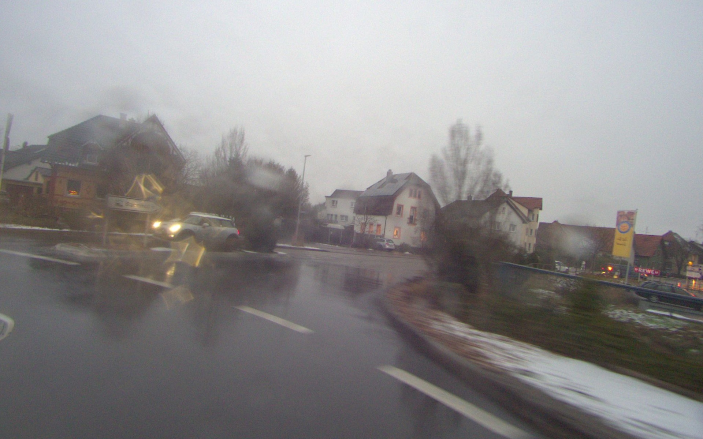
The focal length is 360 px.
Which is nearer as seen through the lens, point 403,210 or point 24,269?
point 24,269

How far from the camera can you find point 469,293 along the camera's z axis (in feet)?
29.7

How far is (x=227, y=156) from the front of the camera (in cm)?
2283

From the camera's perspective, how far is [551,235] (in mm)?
79129

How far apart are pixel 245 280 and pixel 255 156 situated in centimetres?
1022

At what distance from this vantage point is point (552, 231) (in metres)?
79.1

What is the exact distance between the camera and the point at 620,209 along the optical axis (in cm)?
3290

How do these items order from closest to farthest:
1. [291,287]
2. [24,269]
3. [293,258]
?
[24,269] → [293,258] → [291,287]

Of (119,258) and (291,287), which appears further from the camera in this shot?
(291,287)

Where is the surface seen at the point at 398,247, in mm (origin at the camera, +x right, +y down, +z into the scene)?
(6268, 2396, 49488)

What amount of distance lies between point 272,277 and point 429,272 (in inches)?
273

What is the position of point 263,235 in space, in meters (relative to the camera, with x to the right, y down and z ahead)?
(-3.95, 0.24, 15.94)

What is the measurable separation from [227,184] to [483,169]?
1587 cm

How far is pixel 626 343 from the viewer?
4.74 m

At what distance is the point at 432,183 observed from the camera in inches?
529

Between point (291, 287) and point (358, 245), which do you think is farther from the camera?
point (358, 245)

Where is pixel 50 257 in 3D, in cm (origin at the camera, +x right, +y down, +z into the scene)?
(-695, 63, 830)

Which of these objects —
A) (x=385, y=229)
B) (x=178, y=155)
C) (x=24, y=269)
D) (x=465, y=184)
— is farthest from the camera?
(x=385, y=229)

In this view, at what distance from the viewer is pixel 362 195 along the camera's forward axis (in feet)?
144

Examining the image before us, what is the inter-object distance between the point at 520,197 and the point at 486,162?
2757 inches

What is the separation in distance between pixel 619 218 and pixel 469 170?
28417 mm

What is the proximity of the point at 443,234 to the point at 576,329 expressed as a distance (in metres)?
9.18

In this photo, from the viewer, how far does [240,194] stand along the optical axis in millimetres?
21485
